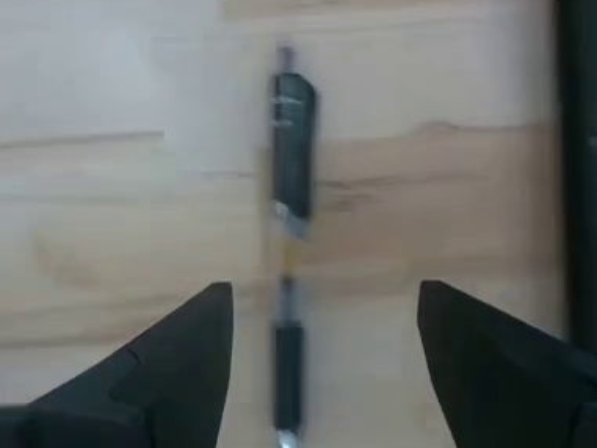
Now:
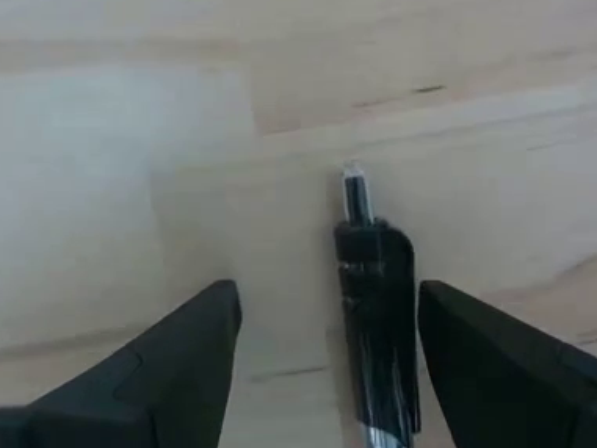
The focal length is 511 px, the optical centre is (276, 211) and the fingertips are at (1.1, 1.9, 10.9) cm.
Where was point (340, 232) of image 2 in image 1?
[269, 82]
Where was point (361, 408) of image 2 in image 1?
[273, 191]
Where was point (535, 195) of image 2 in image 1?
[400, 76]
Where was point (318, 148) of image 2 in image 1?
[262, 32]
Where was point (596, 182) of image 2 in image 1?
[441, 71]
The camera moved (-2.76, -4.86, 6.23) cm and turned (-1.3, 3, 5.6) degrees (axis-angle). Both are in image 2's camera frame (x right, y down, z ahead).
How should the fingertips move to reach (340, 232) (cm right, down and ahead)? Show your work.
Same point in image 1: (269, 82)
Lens distortion: small
Without the rotation = (269, 82) rotated by (1.3, -3, -5.6) degrees = (229, 72)
Parallax in y = 72 − 232 = -160 px
Pixels from centre = 72 − 211 = -139 px
Depth = (focal length × move down − pixels from centre × move ahead) ÷ parallax = (511 × (-4.86) − (-139) × 6.23) ÷ (-160) = (-2483.46 − (-865.97)) ÷ (-160) = -1617.49 ÷ (-160) = 10.1 cm
Right of the camera = (x − centre x) × depth ÷ focal length = (340 − 276) × 10.1 ÷ 511 = 1.3 cm
Down from the camera = (y − centre y) × depth ÷ focal length = (232 − 211) × 10.1 ÷ 511 = 0.4 cm
Offset = (right, down, depth) − fingertips = (1.3, 0.4, 10.1) − (1.1, 1.9, 10.9) = (0.2, -1.5, -0.8) cm
Would the fingertips close on that exact spot? maybe
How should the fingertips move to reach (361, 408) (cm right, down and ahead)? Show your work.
Same point in image 1: (273, 191)
Lens distortion: small
Without the rotation = (273, 191) rotated by (1.3, -3, -5.6) degrees = (244, 181)
Parallax in y = 181 − 408 = -227 px
Pixels from centre = 181 − 211 = -30 px
Depth = (focal length × move down − pixels from centre × move ahead) ÷ parallax = (511 × (-4.86) − (-30) × 6.23) ÷ (-227) = (-2483.46 − (-186.9)) ÷ (-227) = -2296.56 ÷ (-227) = 10.1 cm
Right of the camera = (x − centre x) × depth ÷ focal length = (361 − 276) × 10.1 ÷ 511 = 1.7 cm
Down from the camera = (y − centre y) × depth ÷ focal length = (408 − 211) × 10.1 ÷ 511 = 3.9 cm
Offset = (right, down, depth) − fingertips = (1.7, 3.9, 10.1) − (1.1, 1.9, 10.9) = (0.6, 2.0, -0.8) cm
Would the fingertips close on that exact spot? maybe
